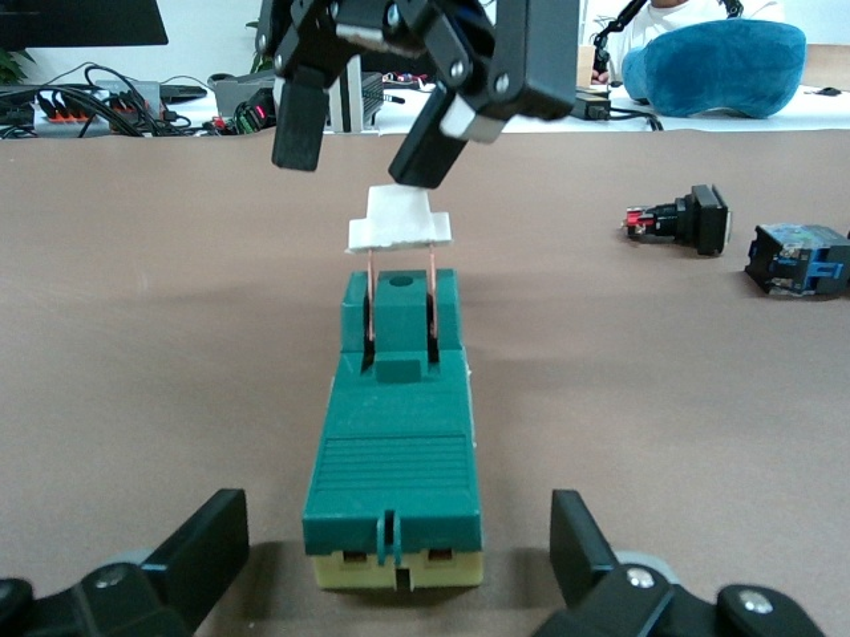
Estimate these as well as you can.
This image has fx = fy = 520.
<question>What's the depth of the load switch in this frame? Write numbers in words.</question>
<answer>One hundred forty millimetres.</answer>
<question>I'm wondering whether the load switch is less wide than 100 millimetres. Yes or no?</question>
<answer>Yes.</answer>
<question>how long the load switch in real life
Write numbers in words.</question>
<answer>One hundred millimetres.</answer>
